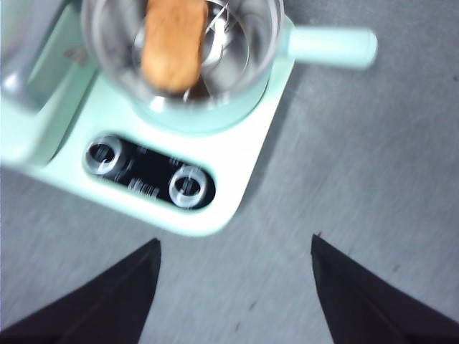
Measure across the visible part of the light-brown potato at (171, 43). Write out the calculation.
Real span ≈ 4.2 cm
Edges: (145, 41), (200, 47)
Span in the image = sqrt((200 - 145)^2 + (47 - 41)^2) = 55 px
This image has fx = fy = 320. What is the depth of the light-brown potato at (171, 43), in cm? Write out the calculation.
Distance = focal length * real span / span in the image = 320 * 4.2 / 55 = 24.4 cm
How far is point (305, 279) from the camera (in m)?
0.36
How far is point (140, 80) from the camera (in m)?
0.25
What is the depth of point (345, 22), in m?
0.41
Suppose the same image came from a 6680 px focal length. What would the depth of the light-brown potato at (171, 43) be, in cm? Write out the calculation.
Distance = focal length * real span / span in the image = 6680 * 4.2 / 55 = 510.1 cm
